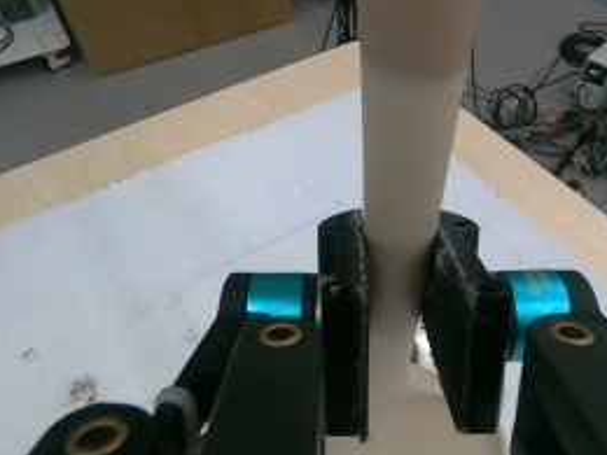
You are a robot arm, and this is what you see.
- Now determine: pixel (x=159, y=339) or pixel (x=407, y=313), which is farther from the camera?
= pixel (x=159, y=339)
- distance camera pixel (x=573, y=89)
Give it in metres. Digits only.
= 1.56
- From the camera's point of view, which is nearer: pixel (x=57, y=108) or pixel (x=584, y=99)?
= pixel (x=584, y=99)
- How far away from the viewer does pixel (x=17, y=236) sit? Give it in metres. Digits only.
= 0.42
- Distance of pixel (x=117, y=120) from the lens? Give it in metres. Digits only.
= 1.66
